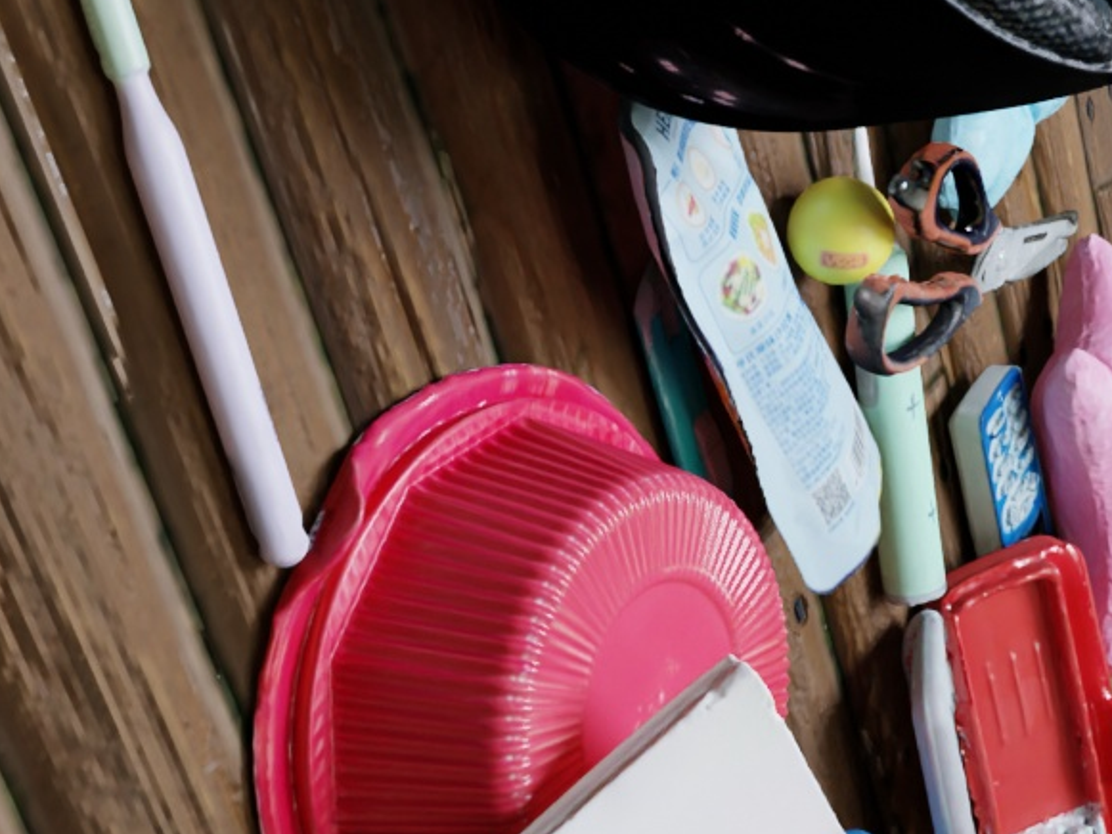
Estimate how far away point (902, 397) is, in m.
0.678
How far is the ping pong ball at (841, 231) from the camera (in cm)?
65.1
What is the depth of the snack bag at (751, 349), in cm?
59.3
